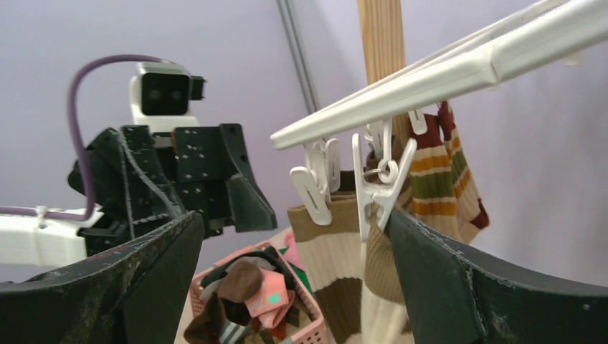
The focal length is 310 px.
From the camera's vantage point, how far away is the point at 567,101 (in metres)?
0.424

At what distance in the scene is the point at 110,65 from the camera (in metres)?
0.655

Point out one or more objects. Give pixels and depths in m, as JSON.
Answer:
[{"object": "white clip", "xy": [315, 183], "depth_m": 0.211}]

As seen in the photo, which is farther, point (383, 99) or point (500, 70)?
point (383, 99)

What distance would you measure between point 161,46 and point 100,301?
0.751m

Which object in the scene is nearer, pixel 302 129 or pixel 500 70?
pixel 500 70

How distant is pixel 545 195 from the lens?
0.498m

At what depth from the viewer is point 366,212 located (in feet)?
0.622

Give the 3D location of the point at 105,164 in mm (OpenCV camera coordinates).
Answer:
(-191, -9, 295)

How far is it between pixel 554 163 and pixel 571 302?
542 millimetres

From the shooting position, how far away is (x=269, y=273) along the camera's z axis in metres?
0.576

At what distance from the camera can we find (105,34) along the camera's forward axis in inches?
25.11

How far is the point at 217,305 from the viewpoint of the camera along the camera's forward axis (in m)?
0.549

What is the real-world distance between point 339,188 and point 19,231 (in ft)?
1.093

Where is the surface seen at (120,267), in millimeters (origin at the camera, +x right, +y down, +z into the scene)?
(-48, 25, 81)

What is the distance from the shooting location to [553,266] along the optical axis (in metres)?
0.532

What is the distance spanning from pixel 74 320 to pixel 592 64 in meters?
0.550

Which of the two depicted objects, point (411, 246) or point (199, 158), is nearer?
point (411, 246)
